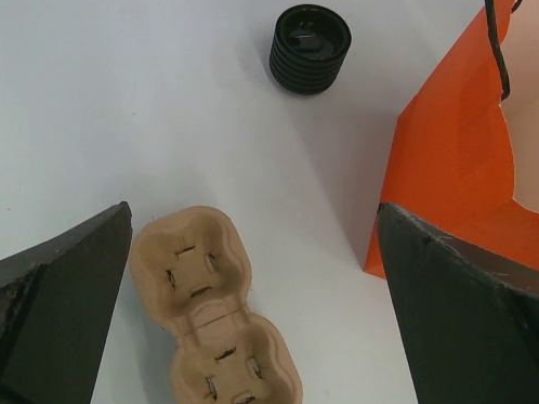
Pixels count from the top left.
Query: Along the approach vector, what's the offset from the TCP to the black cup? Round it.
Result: about 36 centimetres
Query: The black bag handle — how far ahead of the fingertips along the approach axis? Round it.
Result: about 14 centimetres
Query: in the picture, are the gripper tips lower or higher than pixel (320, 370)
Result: higher
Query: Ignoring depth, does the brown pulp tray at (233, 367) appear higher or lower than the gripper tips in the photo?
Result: lower
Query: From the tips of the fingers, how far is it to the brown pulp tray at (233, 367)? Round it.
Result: about 31 centimetres
